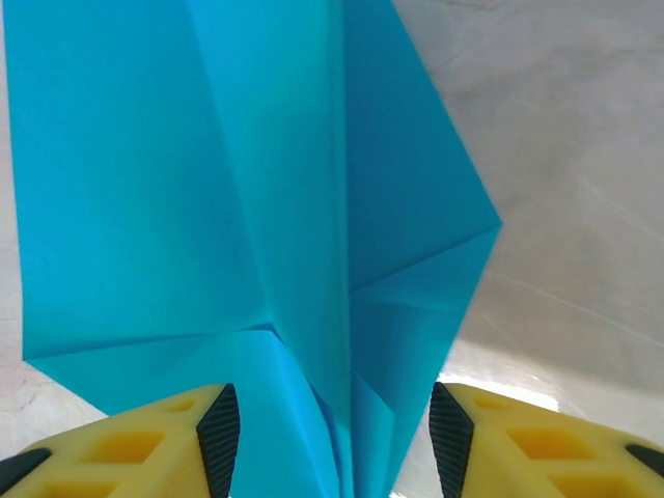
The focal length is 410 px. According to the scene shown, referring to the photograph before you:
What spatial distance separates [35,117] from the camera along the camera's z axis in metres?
0.140

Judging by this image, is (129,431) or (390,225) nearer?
(129,431)

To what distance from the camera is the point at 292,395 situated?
131 mm

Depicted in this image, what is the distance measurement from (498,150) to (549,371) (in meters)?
0.057

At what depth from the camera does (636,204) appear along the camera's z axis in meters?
0.087

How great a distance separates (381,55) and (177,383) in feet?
0.413

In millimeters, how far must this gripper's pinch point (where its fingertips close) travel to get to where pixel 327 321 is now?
31

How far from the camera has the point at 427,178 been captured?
0.101 m

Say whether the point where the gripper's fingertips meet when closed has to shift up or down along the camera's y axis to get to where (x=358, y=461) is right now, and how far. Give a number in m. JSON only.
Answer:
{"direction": "down", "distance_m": 0.031}

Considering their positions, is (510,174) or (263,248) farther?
(263,248)

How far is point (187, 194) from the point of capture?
12.9 centimetres

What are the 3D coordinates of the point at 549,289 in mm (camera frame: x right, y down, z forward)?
(53, 10, 97)

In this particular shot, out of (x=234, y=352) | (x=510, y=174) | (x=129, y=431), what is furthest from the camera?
(x=234, y=352)

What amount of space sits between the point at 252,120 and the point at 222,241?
0.127 feet

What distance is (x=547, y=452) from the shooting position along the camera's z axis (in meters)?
0.070

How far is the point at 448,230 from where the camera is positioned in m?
0.102

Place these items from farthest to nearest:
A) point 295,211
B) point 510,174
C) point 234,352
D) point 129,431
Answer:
point 234,352 > point 295,211 > point 510,174 > point 129,431

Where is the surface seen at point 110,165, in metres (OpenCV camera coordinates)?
(-0.072, -0.028, 0.135)

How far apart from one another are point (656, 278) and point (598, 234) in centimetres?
1.5

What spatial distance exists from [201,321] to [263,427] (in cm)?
4.2

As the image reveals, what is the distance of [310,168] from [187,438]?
0.233ft

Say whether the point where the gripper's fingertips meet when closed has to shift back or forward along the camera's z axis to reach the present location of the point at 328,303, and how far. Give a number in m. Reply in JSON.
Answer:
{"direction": "forward", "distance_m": 0.026}

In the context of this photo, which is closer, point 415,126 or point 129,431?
point 129,431

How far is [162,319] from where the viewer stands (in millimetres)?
144

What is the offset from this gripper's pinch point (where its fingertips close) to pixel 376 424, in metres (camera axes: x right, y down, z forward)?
(0.013, 0.018, 0.030)

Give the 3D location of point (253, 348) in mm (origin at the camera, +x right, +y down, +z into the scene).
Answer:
(-24, 32, 134)

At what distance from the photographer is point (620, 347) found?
95 millimetres
